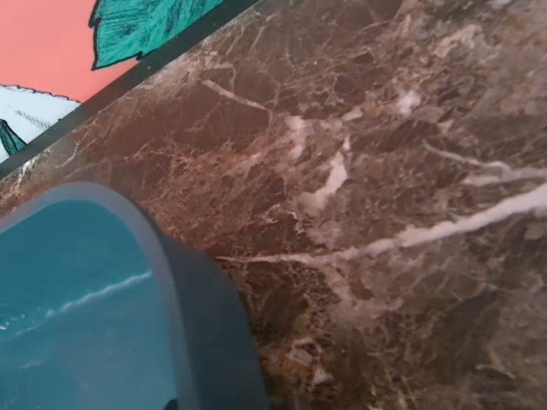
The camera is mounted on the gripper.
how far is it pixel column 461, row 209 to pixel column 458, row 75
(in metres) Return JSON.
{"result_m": 0.047}
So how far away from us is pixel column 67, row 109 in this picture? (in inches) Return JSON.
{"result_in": 9.9}
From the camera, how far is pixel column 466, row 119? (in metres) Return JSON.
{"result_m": 0.131}
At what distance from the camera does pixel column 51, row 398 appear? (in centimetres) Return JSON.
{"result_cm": 16.3}
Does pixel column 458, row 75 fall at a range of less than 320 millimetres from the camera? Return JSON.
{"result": true}
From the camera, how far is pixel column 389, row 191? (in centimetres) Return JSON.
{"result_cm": 13.4}
